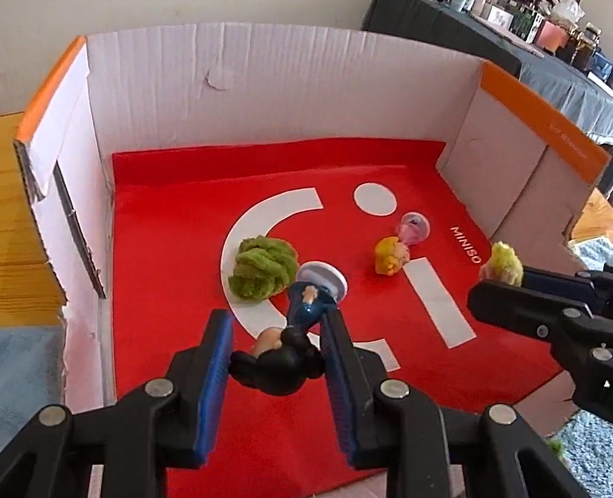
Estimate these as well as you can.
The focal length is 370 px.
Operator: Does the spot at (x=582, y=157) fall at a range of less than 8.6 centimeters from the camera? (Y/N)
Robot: N
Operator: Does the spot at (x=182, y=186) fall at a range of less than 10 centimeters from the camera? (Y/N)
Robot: N
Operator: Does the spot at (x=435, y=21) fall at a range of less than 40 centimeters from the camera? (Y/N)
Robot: N
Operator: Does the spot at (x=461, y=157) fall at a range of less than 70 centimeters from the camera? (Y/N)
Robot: Y
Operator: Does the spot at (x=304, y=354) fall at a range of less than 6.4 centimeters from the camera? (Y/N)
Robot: N
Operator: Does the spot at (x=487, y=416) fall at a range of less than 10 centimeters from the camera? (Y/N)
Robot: Y
